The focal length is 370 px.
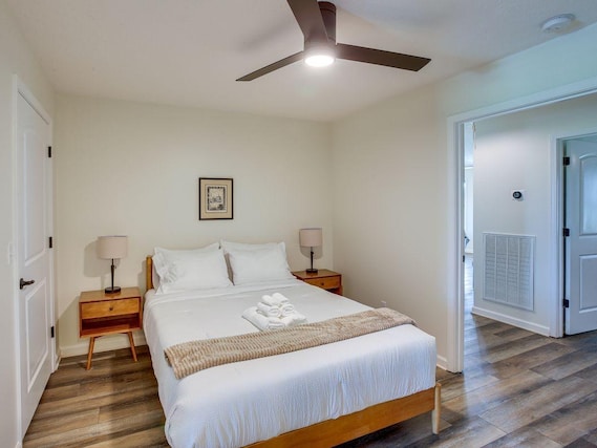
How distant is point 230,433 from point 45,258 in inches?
86.7

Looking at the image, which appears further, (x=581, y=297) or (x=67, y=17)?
(x=581, y=297)

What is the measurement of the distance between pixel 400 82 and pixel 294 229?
203 centimetres

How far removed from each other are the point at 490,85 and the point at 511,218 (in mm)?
2119

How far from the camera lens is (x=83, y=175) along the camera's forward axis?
340 cm

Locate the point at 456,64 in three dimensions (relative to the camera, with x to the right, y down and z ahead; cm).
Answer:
(118, -119, 273)

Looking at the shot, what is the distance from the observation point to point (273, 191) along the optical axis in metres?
4.29

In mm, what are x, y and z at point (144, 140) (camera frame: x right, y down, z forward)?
(-1546, -841, 3636)

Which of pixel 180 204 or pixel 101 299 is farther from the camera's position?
pixel 180 204

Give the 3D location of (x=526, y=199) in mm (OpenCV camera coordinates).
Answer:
(2553, -272, 4132)

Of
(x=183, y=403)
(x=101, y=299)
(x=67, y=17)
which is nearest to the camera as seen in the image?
(x=183, y=403)

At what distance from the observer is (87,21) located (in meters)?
2.05

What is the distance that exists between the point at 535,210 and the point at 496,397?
2266 mm

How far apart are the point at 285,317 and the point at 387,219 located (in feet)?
5.91

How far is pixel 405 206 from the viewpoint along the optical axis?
11.5ft

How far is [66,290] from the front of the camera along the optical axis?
11.0 feet

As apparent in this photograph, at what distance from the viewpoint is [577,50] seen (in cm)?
222

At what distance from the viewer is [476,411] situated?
2.48 meters

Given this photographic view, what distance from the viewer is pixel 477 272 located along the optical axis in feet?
15.5

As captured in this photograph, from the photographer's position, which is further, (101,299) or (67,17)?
(101,299)

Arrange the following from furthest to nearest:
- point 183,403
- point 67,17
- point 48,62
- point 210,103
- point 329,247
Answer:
1. point 329,247
2. point 210,103
3. point 48,62
4. point 67,17
5. point 183,403

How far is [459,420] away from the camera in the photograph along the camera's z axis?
239 centimetres

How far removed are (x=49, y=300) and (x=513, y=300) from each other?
4717 mm
